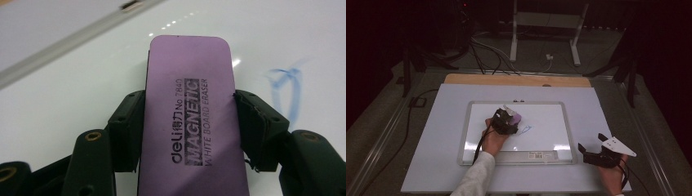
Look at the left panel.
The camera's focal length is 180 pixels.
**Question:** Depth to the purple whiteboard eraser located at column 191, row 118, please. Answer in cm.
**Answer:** 8.4 cm

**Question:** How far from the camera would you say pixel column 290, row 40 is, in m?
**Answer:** 0.143 m

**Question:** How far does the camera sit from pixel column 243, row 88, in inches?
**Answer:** 5.1 in

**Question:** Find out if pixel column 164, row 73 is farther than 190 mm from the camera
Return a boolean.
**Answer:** false

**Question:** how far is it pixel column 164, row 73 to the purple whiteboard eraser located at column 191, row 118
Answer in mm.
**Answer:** 28 mm

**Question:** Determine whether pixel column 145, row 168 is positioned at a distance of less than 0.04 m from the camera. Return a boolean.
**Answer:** false

